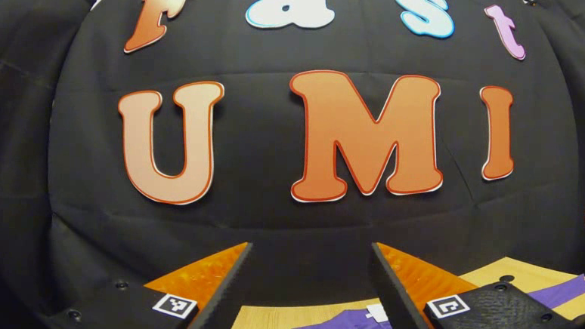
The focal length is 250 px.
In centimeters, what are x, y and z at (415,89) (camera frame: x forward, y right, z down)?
(52.4, 30.8, -21.1)

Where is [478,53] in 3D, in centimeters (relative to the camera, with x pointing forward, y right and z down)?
(52.7, 59.9, -39.2)

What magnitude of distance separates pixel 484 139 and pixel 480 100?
13.6 centimetres

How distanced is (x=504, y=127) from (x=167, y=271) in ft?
3.66

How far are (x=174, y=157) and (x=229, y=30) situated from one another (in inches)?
15.51

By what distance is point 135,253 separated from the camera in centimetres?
54.7

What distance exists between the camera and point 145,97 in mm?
525

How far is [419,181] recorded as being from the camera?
54.2 centimetres

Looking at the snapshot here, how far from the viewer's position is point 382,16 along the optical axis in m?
0.53

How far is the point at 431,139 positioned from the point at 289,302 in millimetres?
631

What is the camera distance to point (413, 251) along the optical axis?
577mm

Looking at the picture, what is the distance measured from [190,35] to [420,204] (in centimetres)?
79.9

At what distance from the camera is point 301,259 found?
1.866 feet

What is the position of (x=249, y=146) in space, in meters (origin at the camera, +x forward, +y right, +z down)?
(0.539, -0.099, -0.044)

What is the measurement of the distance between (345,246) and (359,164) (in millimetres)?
241

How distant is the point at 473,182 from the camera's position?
554 mm

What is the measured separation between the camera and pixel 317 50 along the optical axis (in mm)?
530

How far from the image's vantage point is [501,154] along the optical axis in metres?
0.54
